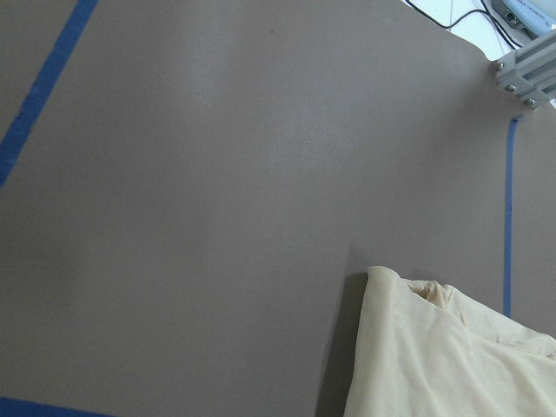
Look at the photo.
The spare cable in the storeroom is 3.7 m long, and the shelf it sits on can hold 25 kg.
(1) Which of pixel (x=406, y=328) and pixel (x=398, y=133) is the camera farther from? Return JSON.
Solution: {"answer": "pixel (x=398, y=133)"}
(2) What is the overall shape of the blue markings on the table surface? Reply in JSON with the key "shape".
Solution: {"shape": "straight strips"}
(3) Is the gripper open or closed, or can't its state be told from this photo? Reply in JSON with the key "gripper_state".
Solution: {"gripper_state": "cannot tell"}
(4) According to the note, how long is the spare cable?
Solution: 3.7 m
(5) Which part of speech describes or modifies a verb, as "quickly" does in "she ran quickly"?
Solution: An adverb
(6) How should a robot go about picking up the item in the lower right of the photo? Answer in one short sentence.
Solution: Pinch a raised fold of the fabric gently and lift it slowly.
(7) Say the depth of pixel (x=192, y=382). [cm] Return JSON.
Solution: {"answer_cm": 22.9}
